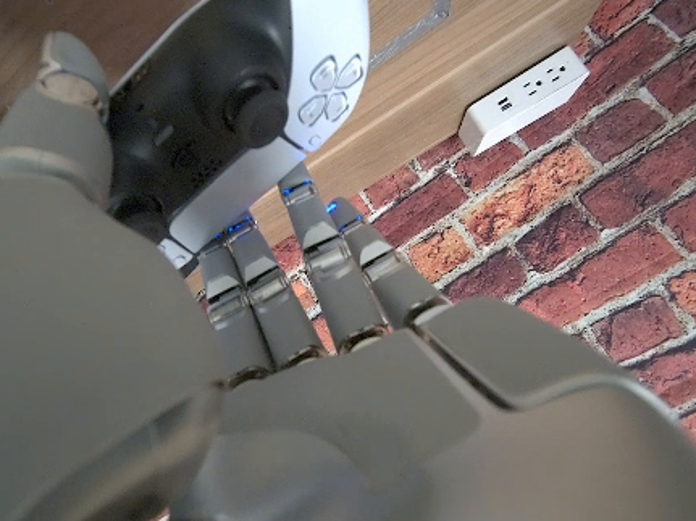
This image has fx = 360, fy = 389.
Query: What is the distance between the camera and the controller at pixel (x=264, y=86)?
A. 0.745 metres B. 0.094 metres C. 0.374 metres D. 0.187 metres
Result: B
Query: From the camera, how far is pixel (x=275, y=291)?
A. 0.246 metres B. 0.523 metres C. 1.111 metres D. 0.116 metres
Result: D
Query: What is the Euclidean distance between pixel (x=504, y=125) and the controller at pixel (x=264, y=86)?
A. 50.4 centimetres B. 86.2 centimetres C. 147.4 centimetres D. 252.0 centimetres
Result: A
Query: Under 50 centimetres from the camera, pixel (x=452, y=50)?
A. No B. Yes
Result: B
